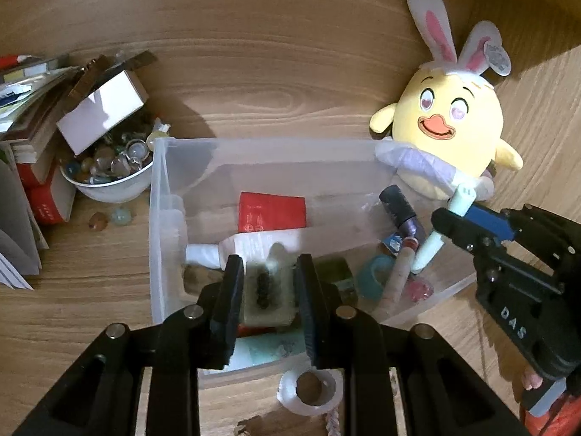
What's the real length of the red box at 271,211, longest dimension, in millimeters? Approx. 56 mm.
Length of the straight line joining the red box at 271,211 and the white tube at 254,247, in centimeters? Approx. 3.5 cm.
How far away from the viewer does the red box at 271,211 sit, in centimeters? Approx. 21.0 cm.
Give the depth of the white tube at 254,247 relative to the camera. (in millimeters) Approx. 188 mm.
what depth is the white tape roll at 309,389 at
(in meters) Approx. 0.143 m.
